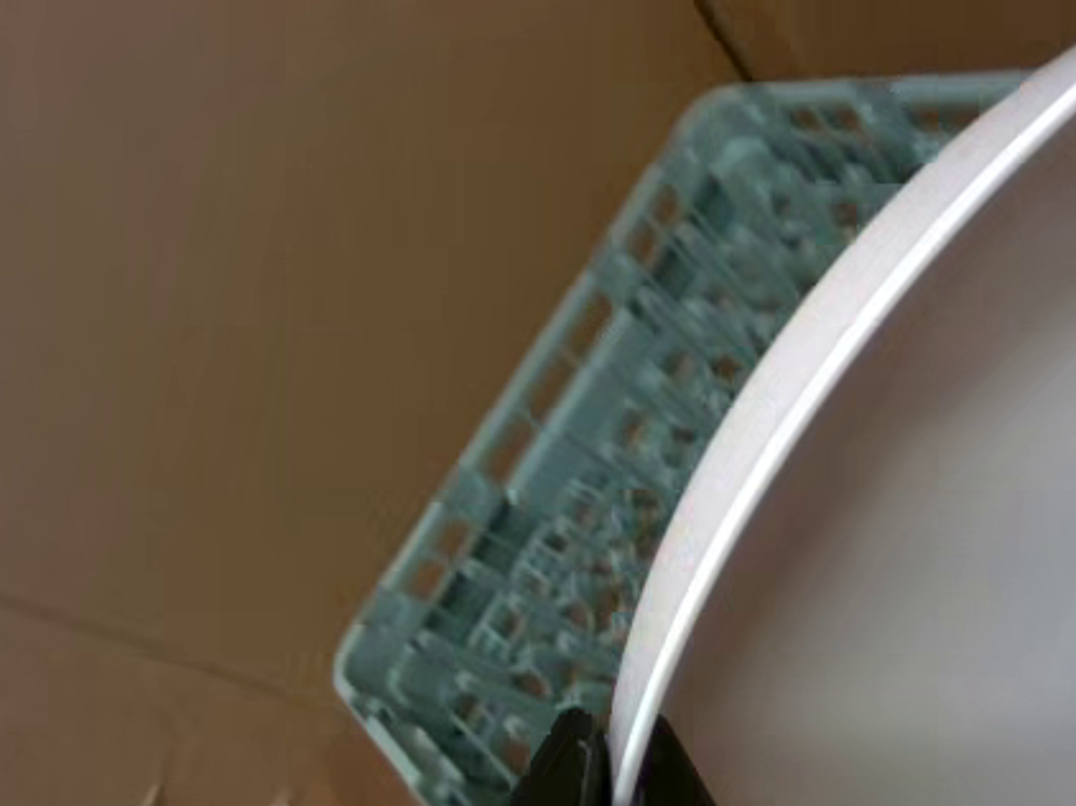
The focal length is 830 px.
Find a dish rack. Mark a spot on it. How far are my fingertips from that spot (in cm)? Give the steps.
Where the fingertips would meet: at (606, 754), depth: about 9.5 cm
Dish rack: at (485, 638), depth: about 57.3 cm
Forward = object depth - fingertip depth = 57.3 - 9.5 = 47.8 cm
Right of the fingertips: about -8.8 cm
Down from the fingertips: about 8.9 cm
Total distance = sqrt(forward^2 + right^2 + down^2) = sqrt(47.8^2 + (-8.8)^2 + 8.9^2) = 49.4 cm
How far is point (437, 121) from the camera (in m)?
0.583
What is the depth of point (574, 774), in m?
0.076
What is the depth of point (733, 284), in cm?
60.0
